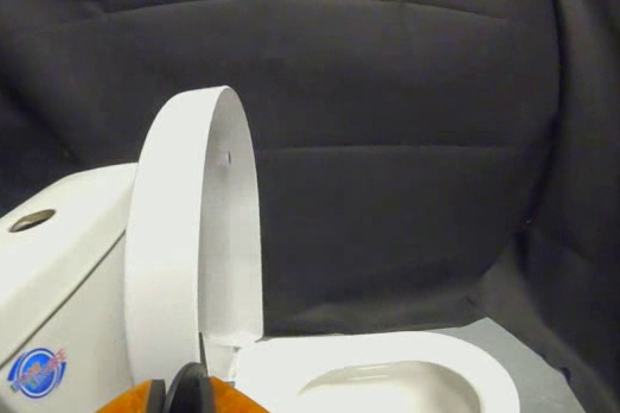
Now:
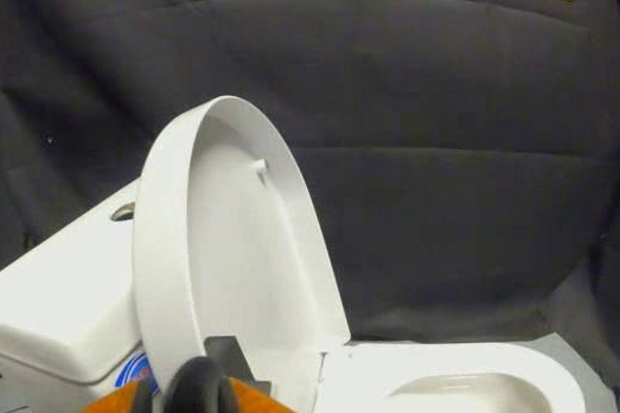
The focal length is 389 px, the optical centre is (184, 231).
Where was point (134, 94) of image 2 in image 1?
[50, 106]
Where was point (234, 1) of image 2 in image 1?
[145, 11]
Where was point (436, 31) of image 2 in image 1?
[346, 33]
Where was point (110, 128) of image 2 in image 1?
[29, 141]
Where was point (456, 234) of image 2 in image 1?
[372, 228]
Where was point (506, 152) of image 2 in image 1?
[420, 147]
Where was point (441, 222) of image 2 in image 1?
[355, 217]
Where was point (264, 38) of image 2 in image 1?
[173, 47]
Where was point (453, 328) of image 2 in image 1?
[379, 318]
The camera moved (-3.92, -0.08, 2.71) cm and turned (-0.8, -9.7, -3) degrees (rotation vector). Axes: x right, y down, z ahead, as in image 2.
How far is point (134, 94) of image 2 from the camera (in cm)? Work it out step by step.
Match in image 1: (50, 106)
Lens distortion: too large to triangulate
Estimated depth ≈ 81.8 cm
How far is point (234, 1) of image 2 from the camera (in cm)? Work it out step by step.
Match in image 1: (145, 11)
Lens distortion: too large to triangulate
Estimated depth ≈ 65.1 cm
